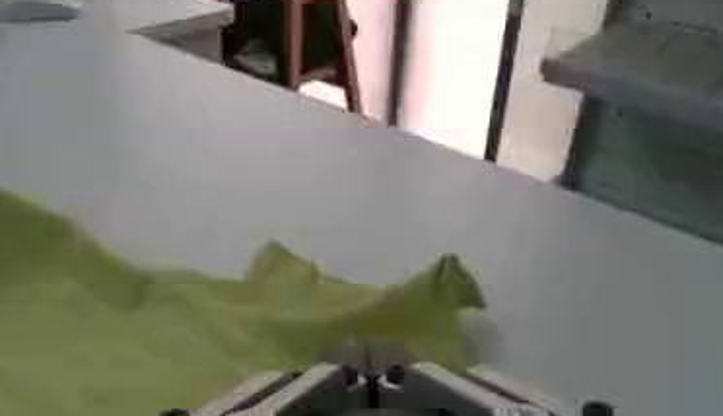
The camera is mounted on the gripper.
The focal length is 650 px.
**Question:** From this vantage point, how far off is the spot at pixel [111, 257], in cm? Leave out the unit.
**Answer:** 38.8

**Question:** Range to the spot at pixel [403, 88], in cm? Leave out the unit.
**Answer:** 200.1

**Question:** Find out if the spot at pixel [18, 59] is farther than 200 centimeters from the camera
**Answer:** no

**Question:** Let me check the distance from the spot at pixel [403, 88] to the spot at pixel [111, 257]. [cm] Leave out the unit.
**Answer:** 168.5

